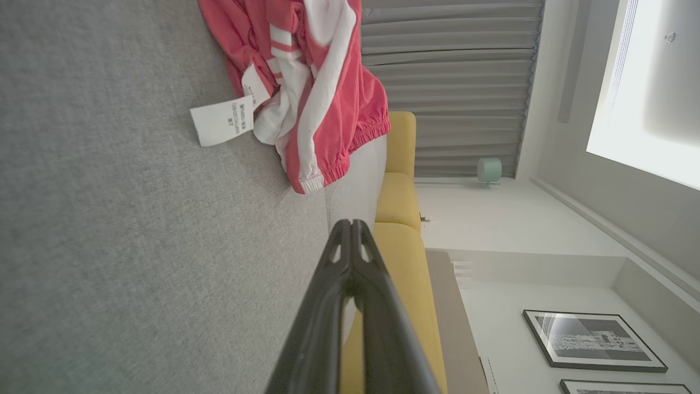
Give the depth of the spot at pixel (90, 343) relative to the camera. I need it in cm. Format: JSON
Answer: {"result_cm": 10.0}
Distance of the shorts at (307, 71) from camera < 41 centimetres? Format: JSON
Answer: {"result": true}
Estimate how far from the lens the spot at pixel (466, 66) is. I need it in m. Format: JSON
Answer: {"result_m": 3.216}
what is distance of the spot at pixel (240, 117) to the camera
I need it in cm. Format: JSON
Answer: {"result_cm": 15.3}
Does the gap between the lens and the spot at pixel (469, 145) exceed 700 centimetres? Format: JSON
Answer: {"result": false}
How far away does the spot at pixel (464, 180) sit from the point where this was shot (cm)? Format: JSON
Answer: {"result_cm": 367.2}
